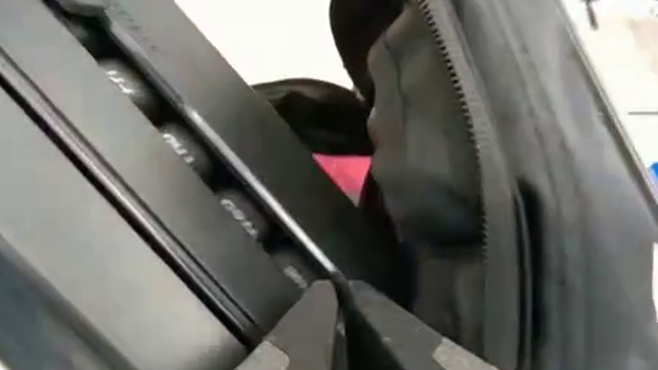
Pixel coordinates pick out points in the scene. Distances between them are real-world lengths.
The vector from the spot at pixel <367, 328> to the spot at pixel <566, 177> has a length of 5.4 centimetres.
The estimated depth of the spot at pixel <637, 344> from the camera is 10.6 centimetres.
Depth comparison of the spot at pixel <632, 110> and the spot at pixel <566, 177>: the farther is the spot at pixel <632, 110>.
The spot at pixel <399, 172> appears at a camera distance of 11.6 centimetres.
From the viewpoint of this photo, the spot at pixel <367, 328> is 8.2 centimetres away.
The range from the camera to the spot at pixel <183, 288> is 9.1 centimetres.
The spot at pixel <478, 136> sits 10.0 centimetres from the camera.
